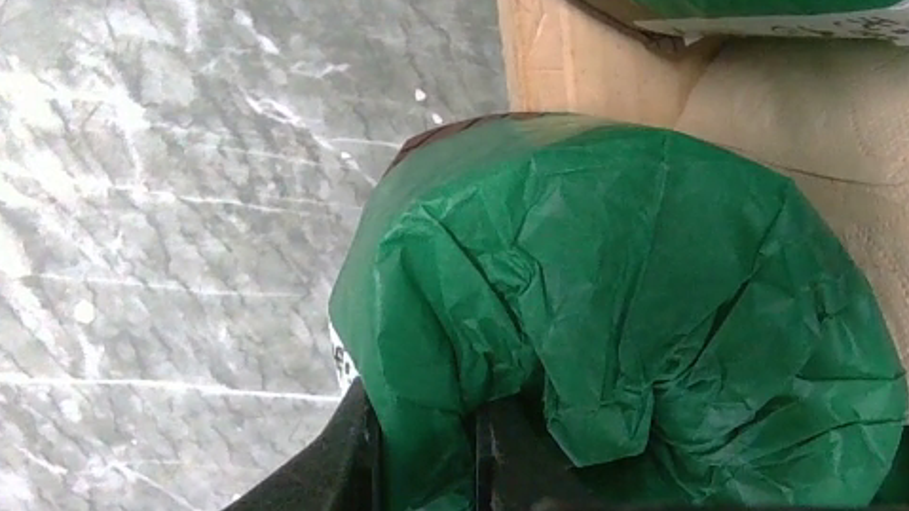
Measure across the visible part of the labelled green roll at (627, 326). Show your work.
True size ≈ 8.4 cm
Edge pixels: (383, 424), (837, 242)
Size in the image = sqrt((837 - 383)^2 + (424 - 242)^2) = 489 px
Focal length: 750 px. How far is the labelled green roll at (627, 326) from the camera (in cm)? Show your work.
Distance from the camera = focal length * true size / size in the image = 750 * 8.4 / 489 = 12.9 cm
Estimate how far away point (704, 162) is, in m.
0.12
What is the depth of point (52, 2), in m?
0.23
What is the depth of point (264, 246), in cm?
27.9
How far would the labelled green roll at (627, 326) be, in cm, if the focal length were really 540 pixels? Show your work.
Distance from the camera = focal length * true size / size in the image = 540 * 8.4 / 489 = 9.3 cm
